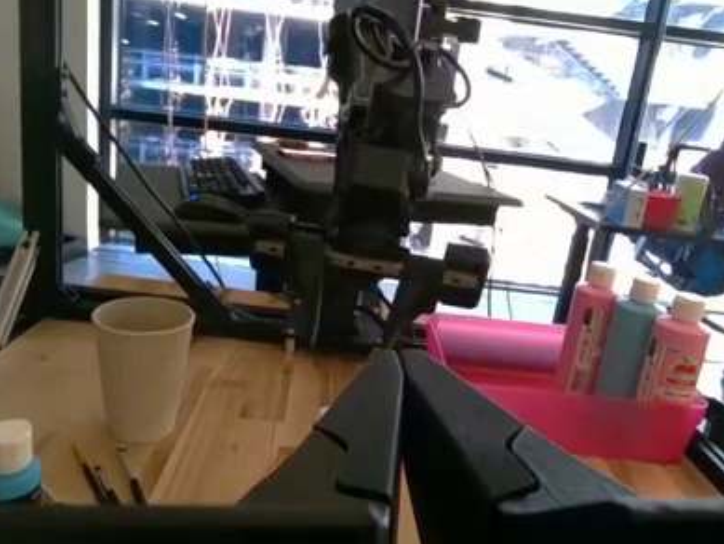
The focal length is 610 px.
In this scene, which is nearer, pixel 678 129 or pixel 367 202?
pixel 367 202

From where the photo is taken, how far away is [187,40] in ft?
11.059

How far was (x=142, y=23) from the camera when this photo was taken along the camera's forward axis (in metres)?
3.352

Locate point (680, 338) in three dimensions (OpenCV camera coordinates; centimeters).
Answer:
(28.9, 6.0, 55.5)

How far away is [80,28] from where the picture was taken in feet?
10.348

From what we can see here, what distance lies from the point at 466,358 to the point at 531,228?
293.5 cm

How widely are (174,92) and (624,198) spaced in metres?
2.487

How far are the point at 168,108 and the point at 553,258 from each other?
2.390 meters

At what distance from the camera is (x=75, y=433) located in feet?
1.676

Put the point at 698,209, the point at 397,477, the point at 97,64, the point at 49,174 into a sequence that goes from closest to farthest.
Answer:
the point at 397,477, the point at 49,174, the point at 698,209, the point at 97,64

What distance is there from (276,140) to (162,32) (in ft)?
2.848

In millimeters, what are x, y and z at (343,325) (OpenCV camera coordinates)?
(-23, 65, 742)

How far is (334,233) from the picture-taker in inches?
18.13

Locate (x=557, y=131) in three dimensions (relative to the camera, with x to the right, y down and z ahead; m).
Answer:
(1.133, -0.817, 3.536)

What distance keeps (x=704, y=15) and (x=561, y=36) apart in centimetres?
79.1

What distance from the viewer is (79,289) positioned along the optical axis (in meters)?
0.756

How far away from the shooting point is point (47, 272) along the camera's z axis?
2.309ft

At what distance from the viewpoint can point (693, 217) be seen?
7.383 feet

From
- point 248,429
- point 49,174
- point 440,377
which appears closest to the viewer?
point 440,377

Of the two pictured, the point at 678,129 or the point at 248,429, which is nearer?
the point at 248,429

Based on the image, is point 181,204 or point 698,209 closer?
point 181,204

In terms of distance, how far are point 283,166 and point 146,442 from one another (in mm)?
779

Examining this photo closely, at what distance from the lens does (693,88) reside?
136.91 inches
